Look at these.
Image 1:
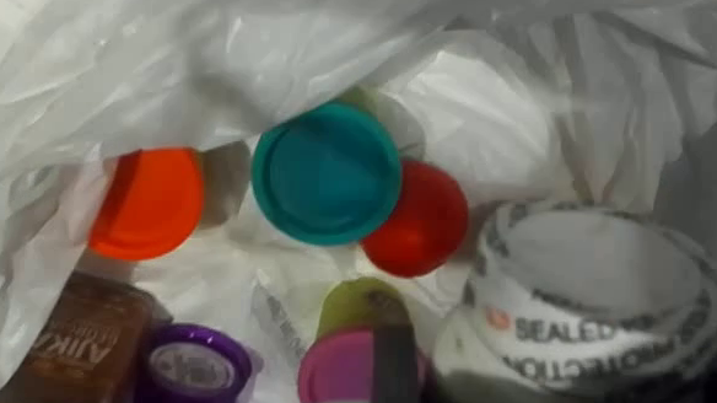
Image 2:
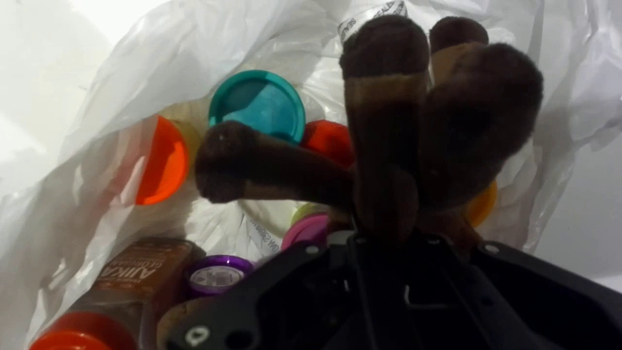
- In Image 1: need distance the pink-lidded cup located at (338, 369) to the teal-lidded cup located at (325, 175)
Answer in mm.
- 79 mm.
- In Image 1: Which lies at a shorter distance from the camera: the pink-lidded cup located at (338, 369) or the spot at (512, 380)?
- The spot at (512, 380).
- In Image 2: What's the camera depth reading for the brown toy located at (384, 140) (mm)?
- 104 mm.
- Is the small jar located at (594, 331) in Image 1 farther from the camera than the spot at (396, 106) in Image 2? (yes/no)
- Yes.
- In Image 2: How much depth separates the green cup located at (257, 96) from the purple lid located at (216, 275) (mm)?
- 54 mm.
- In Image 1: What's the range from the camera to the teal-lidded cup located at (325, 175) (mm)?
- 307 mm.
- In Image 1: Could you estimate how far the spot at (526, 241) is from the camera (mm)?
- 142 mm.
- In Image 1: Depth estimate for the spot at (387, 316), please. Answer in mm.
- 347 mm.
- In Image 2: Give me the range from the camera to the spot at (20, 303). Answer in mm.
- 164 mm.
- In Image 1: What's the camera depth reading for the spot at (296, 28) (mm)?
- 262 mm.
